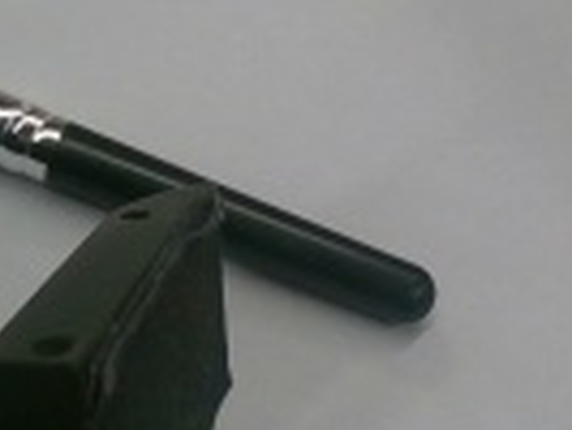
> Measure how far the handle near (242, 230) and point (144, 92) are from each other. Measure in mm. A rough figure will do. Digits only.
41
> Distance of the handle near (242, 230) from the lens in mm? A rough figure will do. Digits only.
176
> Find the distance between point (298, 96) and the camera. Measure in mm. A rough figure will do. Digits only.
207
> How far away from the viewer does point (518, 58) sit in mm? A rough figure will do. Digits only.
230
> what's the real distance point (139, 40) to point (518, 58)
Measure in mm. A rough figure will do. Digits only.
92
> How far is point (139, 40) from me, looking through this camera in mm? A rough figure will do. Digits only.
205
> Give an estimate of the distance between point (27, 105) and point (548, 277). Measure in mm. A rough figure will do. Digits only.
110
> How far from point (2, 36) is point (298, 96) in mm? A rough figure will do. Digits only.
61
